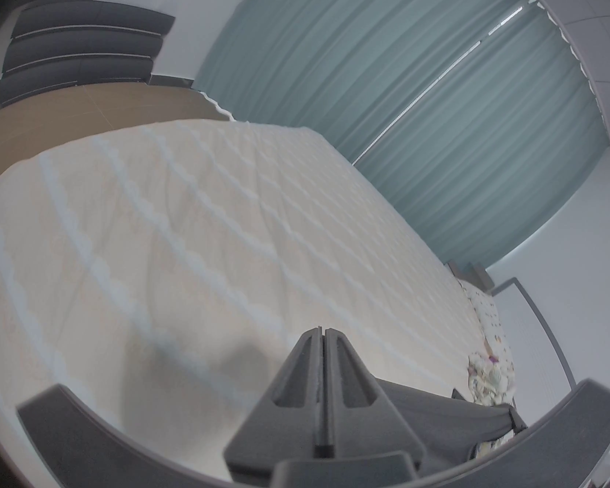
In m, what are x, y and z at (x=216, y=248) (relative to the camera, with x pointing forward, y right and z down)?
(0.210, -0.101, 0.006)

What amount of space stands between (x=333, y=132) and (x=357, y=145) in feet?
0.703

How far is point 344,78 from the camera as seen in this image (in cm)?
108.7

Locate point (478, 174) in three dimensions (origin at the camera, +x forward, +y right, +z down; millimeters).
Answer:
(1092, 1365, -540)

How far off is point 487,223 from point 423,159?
0.877 meters

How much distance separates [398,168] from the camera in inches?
51.06

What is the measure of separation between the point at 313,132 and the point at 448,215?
1286 mm

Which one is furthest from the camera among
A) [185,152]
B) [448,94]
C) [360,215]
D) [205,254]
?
[448,94]

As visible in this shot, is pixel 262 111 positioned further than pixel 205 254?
Yes

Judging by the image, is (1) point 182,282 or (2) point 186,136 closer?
(1) point 182,282

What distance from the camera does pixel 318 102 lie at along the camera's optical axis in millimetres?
1238

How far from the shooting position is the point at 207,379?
12.6 centimetres

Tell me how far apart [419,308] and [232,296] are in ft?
1.593

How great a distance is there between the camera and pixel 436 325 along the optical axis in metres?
0.465

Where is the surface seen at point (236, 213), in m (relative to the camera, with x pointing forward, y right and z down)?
(0.260, -0.097, -0.042)

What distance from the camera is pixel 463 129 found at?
0.972 meters

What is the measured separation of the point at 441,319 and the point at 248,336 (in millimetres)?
656

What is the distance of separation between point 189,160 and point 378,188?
4.710 ft

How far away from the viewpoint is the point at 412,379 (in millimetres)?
268

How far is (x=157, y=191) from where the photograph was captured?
191mm

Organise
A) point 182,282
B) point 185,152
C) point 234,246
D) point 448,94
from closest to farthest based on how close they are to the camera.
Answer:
1. point 182,282
2. point 234,246
3. point 185,152
4. point 448,94

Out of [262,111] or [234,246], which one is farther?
[262,111]

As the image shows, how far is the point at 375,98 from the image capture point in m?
1.094
